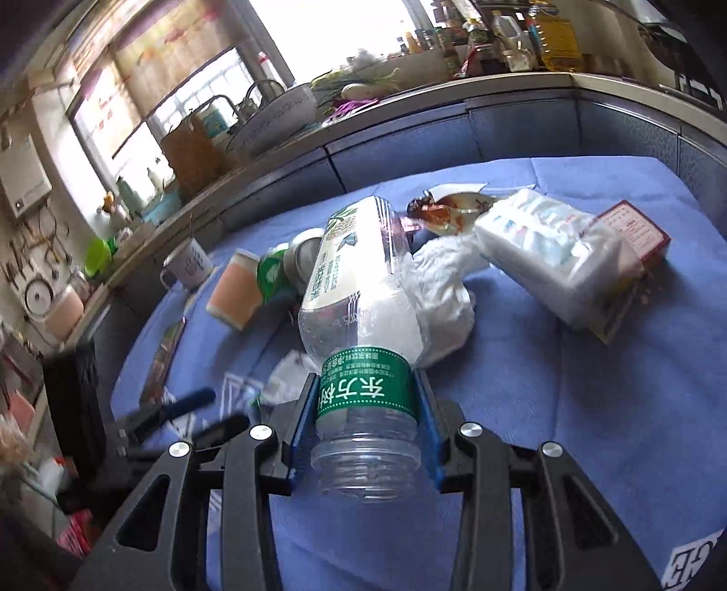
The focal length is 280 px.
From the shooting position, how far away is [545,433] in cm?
12.7

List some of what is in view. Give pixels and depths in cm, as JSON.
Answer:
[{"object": "blue patterned tablecloth", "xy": [590, 400], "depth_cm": 12.3}, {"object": "white tissue pack", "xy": [554, 259], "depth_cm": 13.1}]

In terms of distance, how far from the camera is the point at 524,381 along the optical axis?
154 mm

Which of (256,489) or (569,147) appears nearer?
(256,489)

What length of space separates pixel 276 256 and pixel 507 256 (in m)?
0.232

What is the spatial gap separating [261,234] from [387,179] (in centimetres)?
35.6

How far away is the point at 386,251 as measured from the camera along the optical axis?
0.157 metres

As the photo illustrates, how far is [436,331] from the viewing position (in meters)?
0.176

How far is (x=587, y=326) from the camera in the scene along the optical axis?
14.5 cm

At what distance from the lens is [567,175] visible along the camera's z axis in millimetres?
255

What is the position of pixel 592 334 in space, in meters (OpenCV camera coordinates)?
(0.156, 0.017, 0.146)

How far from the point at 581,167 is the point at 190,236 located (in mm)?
1005

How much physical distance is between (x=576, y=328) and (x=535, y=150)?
73.0 centimetres

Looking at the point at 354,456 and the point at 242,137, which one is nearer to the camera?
the point at 354,456

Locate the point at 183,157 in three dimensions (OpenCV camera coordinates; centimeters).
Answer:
(-85.2, -70.8, 94.8)

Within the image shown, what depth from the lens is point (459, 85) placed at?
0.491 meters

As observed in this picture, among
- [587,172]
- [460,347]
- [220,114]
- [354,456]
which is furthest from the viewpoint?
[220,114]

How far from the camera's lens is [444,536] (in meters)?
0.114
